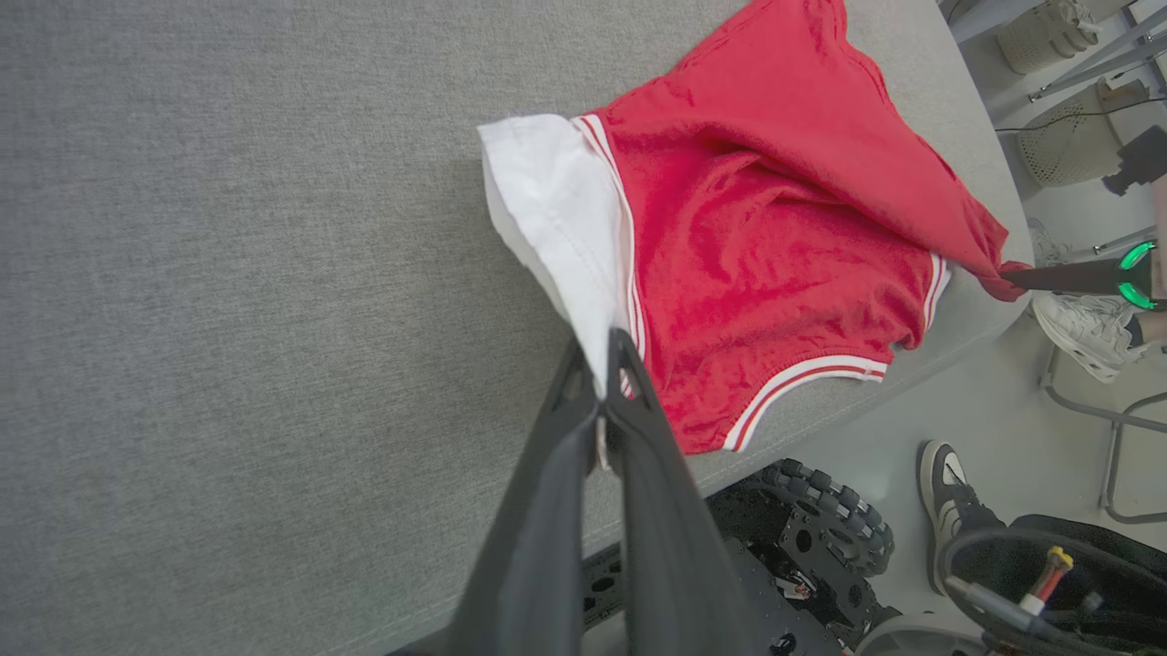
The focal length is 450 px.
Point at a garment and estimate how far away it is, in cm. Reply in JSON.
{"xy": [743, 217], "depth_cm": 24.8}
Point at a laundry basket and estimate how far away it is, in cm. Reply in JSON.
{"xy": [1068, 148], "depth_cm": 137.3}
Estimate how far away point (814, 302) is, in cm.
25.9
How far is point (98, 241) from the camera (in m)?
0.14
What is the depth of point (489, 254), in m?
0.20
